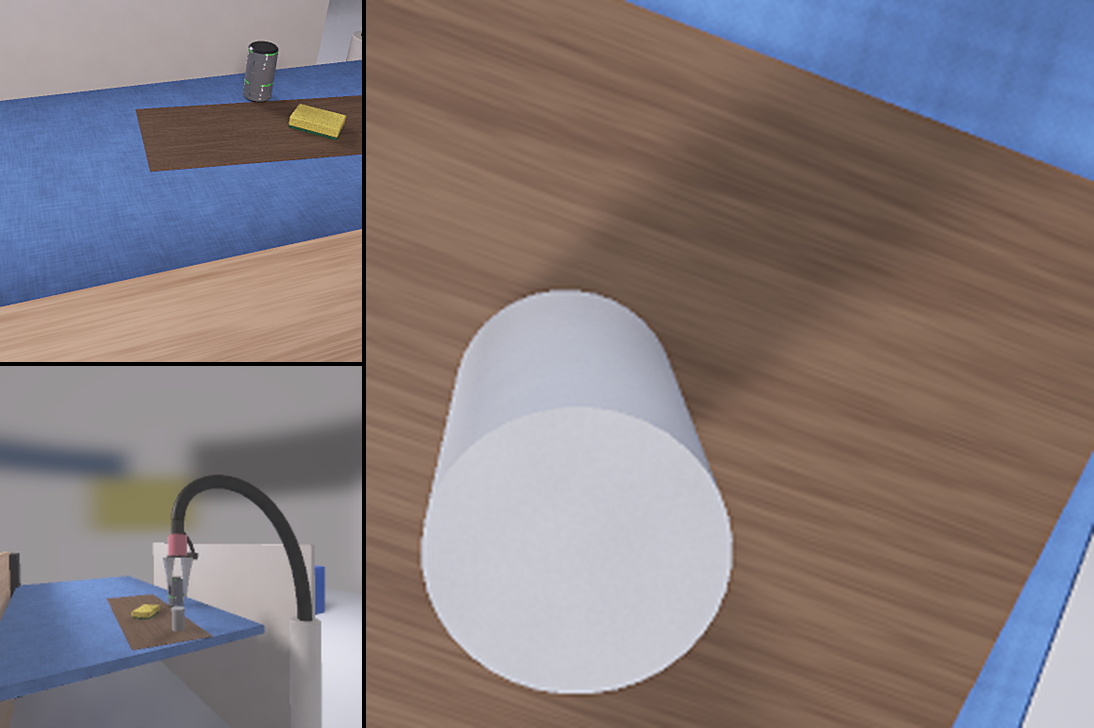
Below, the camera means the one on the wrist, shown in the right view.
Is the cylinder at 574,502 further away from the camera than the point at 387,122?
no
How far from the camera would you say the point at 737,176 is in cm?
21 centimeters
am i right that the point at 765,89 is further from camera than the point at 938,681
no
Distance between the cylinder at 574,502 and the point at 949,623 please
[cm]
11 centimeters
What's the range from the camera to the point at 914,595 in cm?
24 centimeters
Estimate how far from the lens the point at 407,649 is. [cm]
23 centimeters
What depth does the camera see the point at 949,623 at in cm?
25 centimeters
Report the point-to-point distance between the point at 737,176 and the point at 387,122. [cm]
6 centimeters
